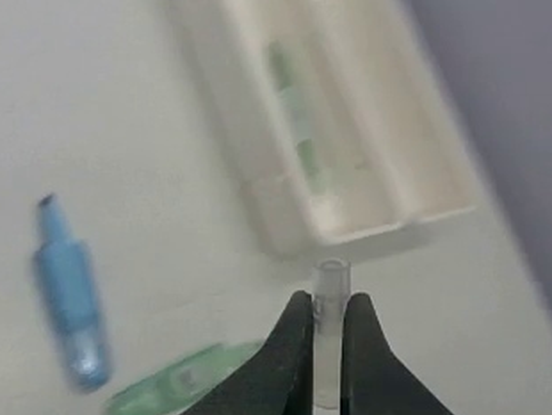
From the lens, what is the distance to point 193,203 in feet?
1.505

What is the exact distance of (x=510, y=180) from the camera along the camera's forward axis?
751mm

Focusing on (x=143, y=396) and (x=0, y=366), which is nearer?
(x=0, y=366)

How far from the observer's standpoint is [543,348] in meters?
0.614

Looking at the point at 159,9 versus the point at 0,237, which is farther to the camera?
the point at 159,9

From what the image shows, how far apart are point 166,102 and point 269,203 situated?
0.097m

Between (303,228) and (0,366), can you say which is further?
(303,228)

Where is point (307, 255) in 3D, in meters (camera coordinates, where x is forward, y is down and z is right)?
(0.496, 0.034, 0.023)

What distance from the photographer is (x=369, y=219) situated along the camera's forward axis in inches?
21.20

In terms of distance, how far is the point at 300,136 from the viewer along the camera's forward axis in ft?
1.737

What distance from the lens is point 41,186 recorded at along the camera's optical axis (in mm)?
407

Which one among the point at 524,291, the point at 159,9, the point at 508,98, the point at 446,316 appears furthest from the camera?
the point at 508,98

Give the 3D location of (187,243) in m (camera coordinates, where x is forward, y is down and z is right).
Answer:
(0.446, 0.023, -0.054)

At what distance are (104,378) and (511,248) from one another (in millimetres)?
413

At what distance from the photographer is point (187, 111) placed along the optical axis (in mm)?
485

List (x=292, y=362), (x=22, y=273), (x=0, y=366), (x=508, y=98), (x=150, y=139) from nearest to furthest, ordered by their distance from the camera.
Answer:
(x=292, y=362) → (x=0, y=366) → (x=22, y=273) → (x=150, y=139) → (x=508, y=98)

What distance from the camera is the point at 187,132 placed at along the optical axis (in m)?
0.479

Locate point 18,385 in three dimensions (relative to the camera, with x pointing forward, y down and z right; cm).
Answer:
(36.0, 8.9, -12.7)

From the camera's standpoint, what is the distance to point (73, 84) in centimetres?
44.4

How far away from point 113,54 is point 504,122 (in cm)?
45.3

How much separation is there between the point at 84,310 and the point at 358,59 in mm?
339

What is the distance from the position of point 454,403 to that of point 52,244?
319 mm

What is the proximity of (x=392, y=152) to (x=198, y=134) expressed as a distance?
7.28 inches
